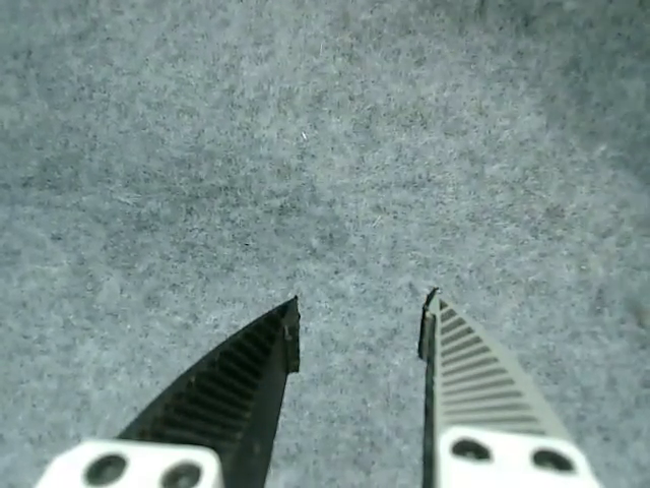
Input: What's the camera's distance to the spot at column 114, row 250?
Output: 16.3 centimetres
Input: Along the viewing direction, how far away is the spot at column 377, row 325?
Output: 16.0 centimetres
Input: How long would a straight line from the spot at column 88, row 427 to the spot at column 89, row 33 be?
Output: 13.9 centimetres
